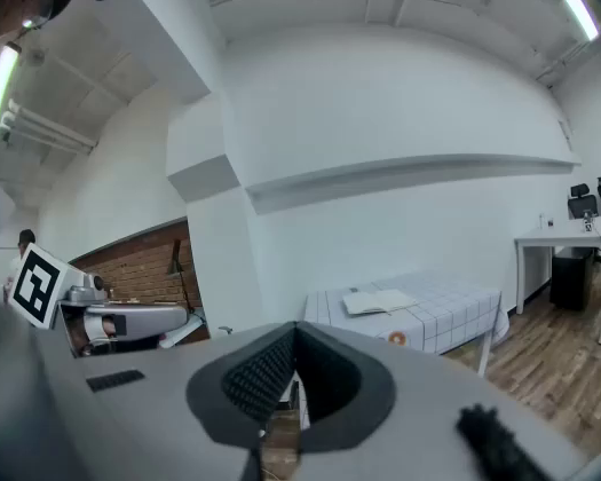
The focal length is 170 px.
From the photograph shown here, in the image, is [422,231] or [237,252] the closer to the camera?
[237,252]

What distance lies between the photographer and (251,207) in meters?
1.014

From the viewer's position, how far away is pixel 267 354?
7.7 cm

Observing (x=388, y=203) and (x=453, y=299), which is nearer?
(x=453, y=299)

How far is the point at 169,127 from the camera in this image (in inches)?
32.04

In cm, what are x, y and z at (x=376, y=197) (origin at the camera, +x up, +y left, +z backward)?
(27.4, -48.7, -104.0)

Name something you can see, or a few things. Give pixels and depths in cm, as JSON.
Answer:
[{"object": "table", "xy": [451, 315], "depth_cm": 44.6}, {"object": "notebook", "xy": [378, 300], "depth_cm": 70.4}]

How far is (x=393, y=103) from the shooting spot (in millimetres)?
883

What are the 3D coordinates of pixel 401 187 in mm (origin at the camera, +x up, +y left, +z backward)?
(350, -670, -1024)

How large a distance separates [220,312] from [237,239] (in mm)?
447

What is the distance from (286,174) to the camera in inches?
36.67

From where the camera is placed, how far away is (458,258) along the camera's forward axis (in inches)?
39.02

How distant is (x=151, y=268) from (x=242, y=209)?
41.32 inches

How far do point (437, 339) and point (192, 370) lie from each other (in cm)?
69.8

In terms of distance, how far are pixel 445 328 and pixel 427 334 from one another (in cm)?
7.6

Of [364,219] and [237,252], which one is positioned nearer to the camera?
[237,252]

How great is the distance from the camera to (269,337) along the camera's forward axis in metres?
0.089

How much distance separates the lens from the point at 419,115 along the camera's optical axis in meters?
0.868
